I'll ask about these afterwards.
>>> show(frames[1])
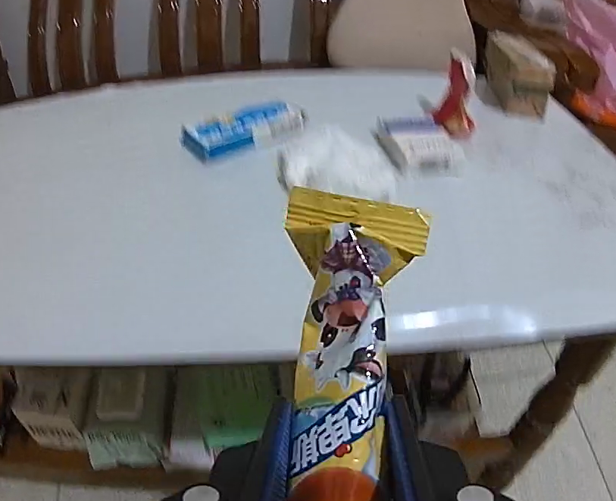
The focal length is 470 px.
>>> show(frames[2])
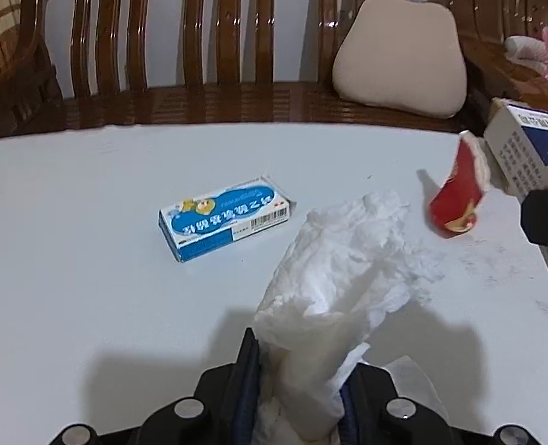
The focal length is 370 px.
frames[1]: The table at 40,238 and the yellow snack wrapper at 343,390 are 35.2 centimeters apart.
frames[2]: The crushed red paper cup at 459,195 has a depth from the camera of 32.1 centimeters.
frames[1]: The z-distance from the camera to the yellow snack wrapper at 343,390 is 10.0 centimeters.
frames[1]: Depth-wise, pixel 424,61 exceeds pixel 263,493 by 109.7 centimeters.
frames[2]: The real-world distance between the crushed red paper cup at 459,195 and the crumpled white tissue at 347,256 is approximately 27.1 centimeters.
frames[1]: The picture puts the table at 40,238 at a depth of 35.5 centimeters.
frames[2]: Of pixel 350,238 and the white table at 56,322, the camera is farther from the white table at 56,322.
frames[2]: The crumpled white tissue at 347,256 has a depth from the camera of 10.2 centimeters.
